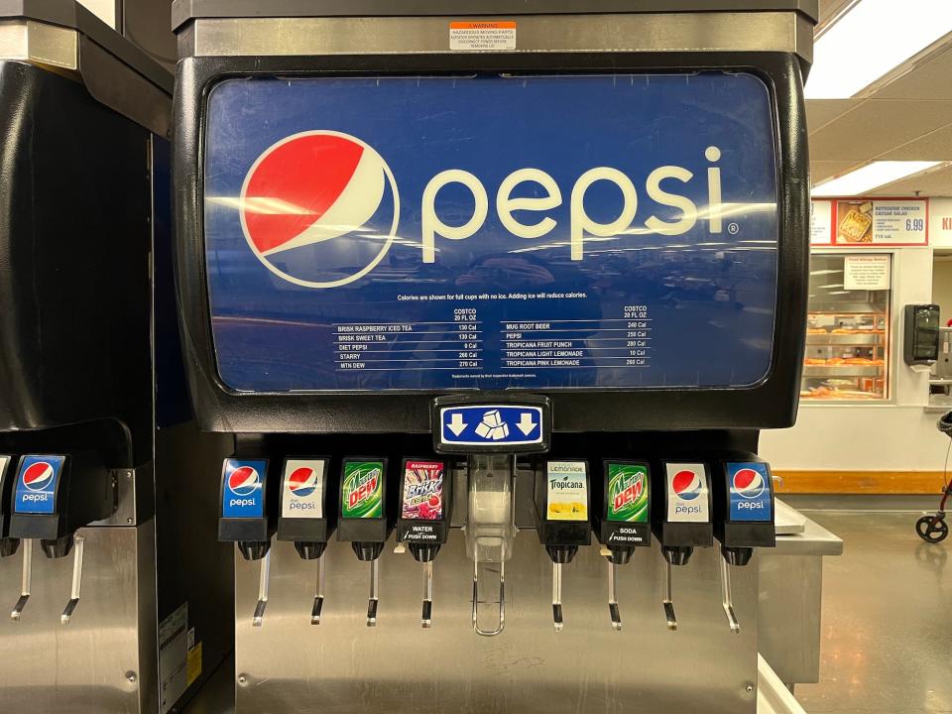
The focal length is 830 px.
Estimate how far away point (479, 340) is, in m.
0.963
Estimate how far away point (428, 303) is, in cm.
95.9
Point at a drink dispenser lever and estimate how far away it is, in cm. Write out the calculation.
Pixel: (491, 528)
Opposite edges: (489, 635), (491, 454)
Span in the image = sqrt((491 - 489)^2 + (635 - 454)^2) = 181 px
Real span: about 22.0 cm
Distance from the camera = focal length * real span / span in the image = 830 * 22.0 / 181 = 100.9 cm
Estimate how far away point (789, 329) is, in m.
0.955
